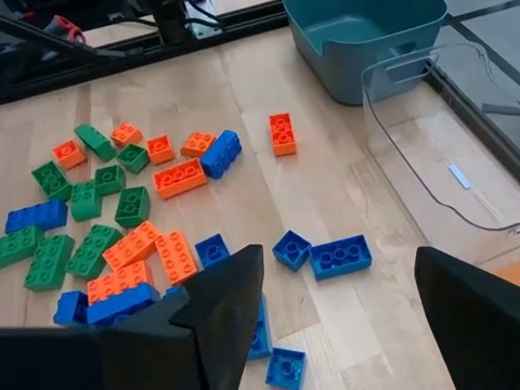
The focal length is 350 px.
Question: Which side should I shove the blue block located at (341, 256) from, right or left, so it slides out of the frame across the closer side edge?
Answer: left

Question: If the orange block located at (180, 178) were pushed directly away from the centre of the photo, which way would it move in the image, right or left?
Answer: left

Question: A gripper sweeps horizontally across the image from the left edge to the right edge. Which does it pass first, the orange block located at (180, 178) or the green block located at (44, 277)?
Answer: the green block

Question: From the camera's angle, does the green block located at (44, 277) head right if it's pushed away from the blue block located at (341, 256)?
Answer: no

Question: If someone viewed this photo upside down, would the orange block located at (180, 178) look lower than the blue block located at (341, 256) to them?
Answer: yes

